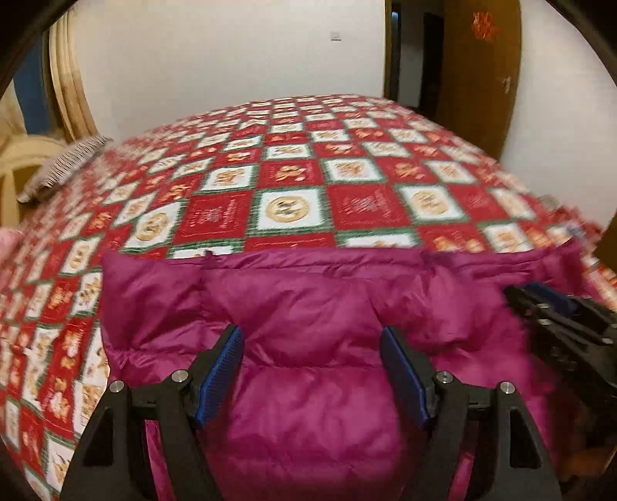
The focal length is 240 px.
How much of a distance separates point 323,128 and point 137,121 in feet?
4.61

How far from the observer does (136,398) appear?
65mm

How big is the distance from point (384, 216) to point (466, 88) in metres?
2.37

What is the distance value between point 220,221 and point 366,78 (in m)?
1.71

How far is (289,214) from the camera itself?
28.1 centimetres

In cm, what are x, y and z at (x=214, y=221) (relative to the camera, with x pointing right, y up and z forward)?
(-12.2, 5.8, 27.8)

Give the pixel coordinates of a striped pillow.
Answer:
(62, 166)

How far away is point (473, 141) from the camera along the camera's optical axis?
5.342 ft

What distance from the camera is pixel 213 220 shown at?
0.28 metres

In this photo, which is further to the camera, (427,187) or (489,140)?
(489,140)

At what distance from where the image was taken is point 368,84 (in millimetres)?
1321

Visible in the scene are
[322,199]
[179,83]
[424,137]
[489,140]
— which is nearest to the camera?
[322,199]

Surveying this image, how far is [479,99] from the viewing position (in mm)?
1313

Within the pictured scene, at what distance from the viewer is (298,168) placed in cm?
36.2

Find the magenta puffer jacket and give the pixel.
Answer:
[308,347]

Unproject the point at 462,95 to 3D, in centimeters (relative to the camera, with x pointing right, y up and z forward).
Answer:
(142.1, 163.8, 149.1)

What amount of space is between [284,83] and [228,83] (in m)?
0.36

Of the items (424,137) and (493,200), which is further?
(424,137)

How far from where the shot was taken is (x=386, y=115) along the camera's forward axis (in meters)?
0.62
